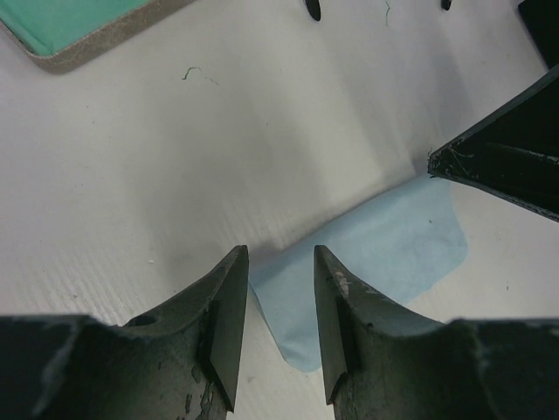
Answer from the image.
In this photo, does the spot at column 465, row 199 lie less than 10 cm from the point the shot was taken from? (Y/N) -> N
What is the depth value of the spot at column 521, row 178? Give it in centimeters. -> 15.7 cm
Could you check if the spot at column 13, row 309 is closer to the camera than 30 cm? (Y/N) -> Y
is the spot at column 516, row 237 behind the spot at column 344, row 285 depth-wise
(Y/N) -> Y
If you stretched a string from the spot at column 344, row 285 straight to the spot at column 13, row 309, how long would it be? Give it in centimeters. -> 14.1 cm
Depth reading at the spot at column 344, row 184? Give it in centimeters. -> 19.8 cm
